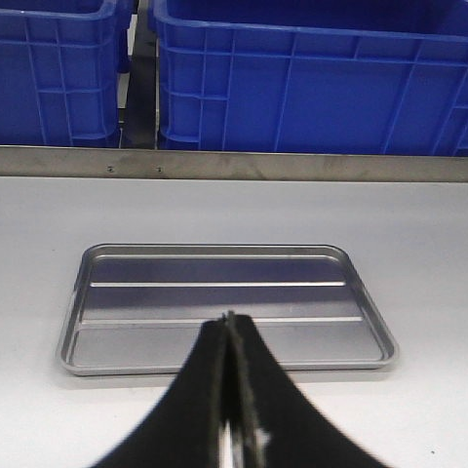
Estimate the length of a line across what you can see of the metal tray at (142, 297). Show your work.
True size ≈ 24.2 cm
Edge pixels: (69, 310), (376, 310)
Size in the image = 376 - 69 = 307 px
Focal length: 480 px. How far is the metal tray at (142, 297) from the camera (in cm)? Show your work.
Depth = focal length · true size / size in the image = 480 · 24.2 / 307 = 37.8 cm
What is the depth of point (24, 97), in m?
0.522
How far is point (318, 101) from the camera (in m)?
0.552
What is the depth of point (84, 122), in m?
0.547
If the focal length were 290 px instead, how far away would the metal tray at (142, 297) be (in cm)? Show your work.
Depth = focal length · true size / size in the image = 290 · 24.2 / 307 = 22.9 cm
